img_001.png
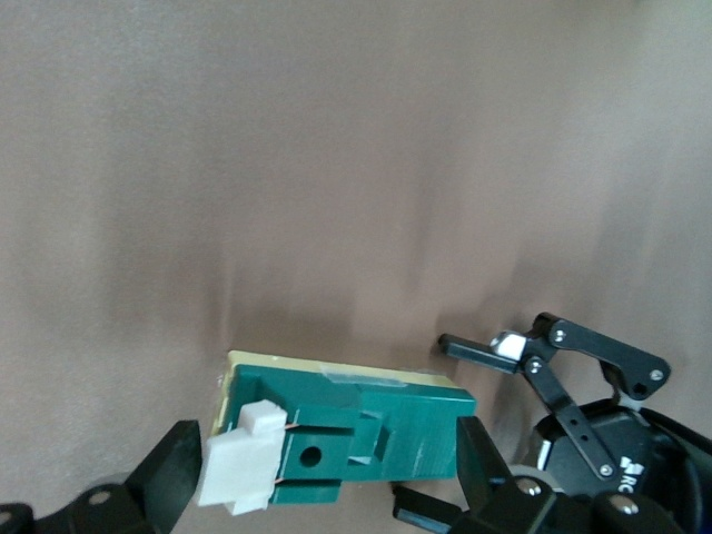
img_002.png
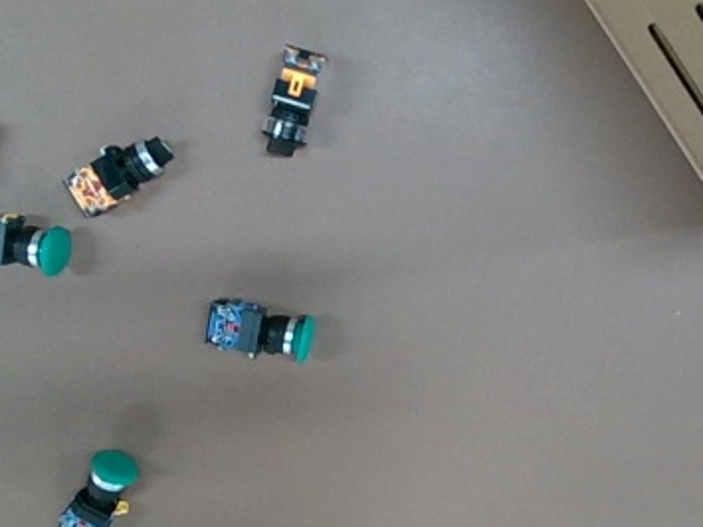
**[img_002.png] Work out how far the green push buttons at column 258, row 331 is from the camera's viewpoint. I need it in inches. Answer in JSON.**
{"answer_in": 22.9}

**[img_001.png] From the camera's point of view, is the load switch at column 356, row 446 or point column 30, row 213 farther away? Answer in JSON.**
{"answer": "load switch at column 356, row 446"}

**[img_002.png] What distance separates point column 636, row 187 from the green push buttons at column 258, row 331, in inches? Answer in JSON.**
{"answer_in": 12.2}

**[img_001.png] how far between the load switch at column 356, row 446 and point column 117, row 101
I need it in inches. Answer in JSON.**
{"answer_in": 6.5}

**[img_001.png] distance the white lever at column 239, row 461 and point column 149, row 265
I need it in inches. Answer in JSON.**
{"answer_in": 3.3}

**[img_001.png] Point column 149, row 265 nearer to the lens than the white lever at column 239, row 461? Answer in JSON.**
{"answer": false}

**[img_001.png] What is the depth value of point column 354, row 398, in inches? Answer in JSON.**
{"answer_in": 6.9}

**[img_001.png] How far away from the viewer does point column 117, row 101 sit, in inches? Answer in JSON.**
{"answer_in": 6.2}

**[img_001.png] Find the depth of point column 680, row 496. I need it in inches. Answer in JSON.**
{"answer_in": 7.5}

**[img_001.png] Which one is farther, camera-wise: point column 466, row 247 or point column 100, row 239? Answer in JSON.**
{"answer": "point column 466, row 247"}

